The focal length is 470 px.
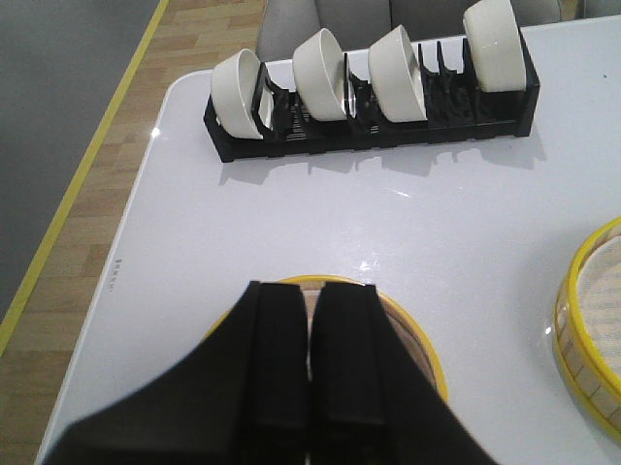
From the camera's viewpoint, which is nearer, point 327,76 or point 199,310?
point 199,310

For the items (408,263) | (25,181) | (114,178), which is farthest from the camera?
(114,178)

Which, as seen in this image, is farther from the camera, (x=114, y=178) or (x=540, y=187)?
(x=114, y=178)

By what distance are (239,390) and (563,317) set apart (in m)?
0.403

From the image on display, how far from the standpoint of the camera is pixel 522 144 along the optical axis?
0.585 meters

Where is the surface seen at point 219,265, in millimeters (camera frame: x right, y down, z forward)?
(-107, 64, 556)

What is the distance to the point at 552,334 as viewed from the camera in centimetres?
43.4

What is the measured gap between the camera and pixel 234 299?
0.524 m

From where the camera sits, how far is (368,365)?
0.084 metres

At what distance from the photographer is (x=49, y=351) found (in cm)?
142.3

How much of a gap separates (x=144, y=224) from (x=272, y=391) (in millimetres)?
579

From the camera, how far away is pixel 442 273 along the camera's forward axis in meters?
0.498

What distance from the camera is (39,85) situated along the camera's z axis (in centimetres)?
179.3

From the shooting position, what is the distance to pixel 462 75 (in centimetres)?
64.7

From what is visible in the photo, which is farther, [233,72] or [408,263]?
[233,72]

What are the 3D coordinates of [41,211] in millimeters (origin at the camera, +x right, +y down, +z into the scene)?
(-953, 2, 1694)

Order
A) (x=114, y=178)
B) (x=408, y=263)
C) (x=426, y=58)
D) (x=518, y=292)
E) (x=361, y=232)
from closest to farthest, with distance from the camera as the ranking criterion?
(x=518, y=292) → (x=408, y=263) → (x=361, y=232) → (x=426, y=58) → (x=114, y=178)

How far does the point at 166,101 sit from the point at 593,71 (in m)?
0.624

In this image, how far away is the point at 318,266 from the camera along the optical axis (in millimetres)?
531

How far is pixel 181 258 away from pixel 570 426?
0.426 m

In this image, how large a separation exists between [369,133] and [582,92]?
28.1 cm

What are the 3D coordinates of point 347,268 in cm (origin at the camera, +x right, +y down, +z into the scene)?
(4.0, 6.4, 52.3)

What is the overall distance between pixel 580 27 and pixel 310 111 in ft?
1.409
